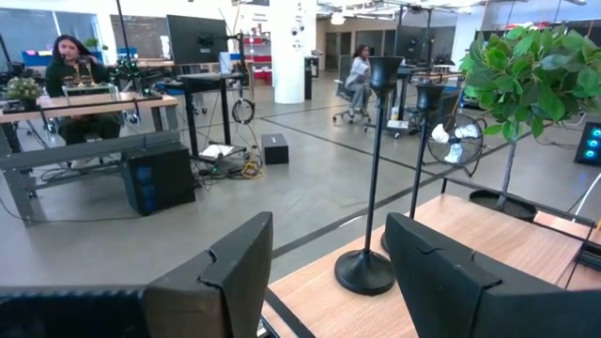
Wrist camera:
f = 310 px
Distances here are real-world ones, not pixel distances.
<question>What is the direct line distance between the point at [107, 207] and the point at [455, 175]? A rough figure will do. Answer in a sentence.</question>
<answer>A straight line from the point at [107, 207] to the point at [455, 175] would be 11 feet long.</answer>
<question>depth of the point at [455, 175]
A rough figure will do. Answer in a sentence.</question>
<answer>Seen from the camera, the point at [455, 175] lies at a depth of 10 feet.</answer>
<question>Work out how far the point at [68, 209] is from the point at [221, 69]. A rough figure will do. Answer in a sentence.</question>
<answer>Measured in 3D, the distance from the point at [68, 209] to the point at [221, 69] is 6 feet.</answer>
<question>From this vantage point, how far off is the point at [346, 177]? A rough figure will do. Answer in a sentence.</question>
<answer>Relative to the camera, the point at [346, 177] sits at a depth of 10 feet.</answer>
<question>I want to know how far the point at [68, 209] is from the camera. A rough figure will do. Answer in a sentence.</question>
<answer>The camera is separated from the point at [68, 209] by 8 feet.</answer>
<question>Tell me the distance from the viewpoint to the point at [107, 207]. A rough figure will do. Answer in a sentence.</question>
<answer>The point at [107, 207] appears at a camera distance of 8 feet.</answer>
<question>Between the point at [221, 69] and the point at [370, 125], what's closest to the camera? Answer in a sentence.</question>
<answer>For the point at [221, 69] versus the point at [370, 125], closer to the camera is the point at [221, 69].</answer>
